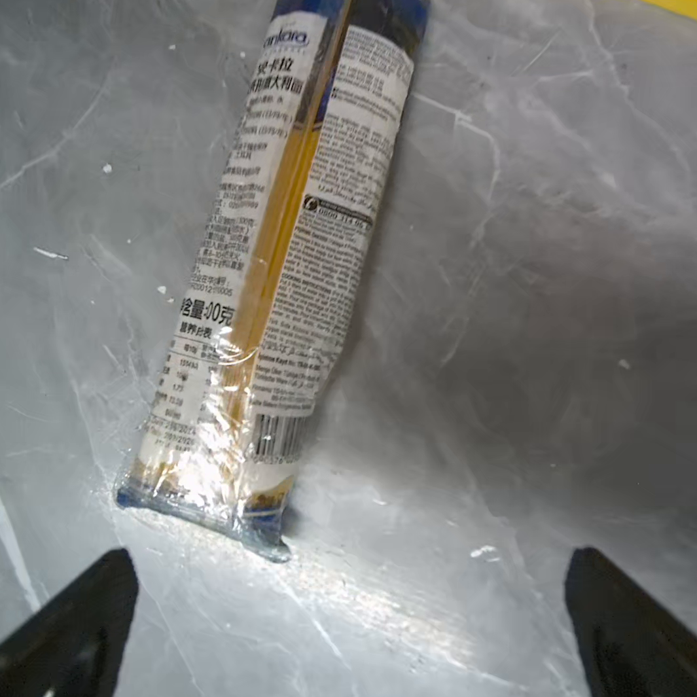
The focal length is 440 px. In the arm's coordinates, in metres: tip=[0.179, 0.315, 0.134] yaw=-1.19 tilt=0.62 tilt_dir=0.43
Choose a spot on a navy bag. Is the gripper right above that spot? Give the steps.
Navy bag: at (282, 213)
Where the gripper would land: (353, 468)
Offset right in the image ~ -0.031 m
Offset up in the image ~ 0.110 m
Image right, in the arm's axes = (cos(yaw), sin(yaw)) = (cos(-1.19), sin(-1.19)) = (0.372, -0.928)
Image up, in the arm's axes = (-sin(yaw), cos(yaw)) = (0.928, 0.372)
Move = offset right * image right + offset up * image up = -0.031 * (0.372, -0.928) + 0.110 * (0.928, 0.372) = (0.091, 0.070) m
Target = tip + move = (0.179, 0.315) + (0.091, 0.070) = (0.270, 0.385) m
Length of the move = sqrt(0.091**2 + 0.070**2) = 0.115 m
Lined up (within 0.02 m)? 0.115 >= 0.02, so no
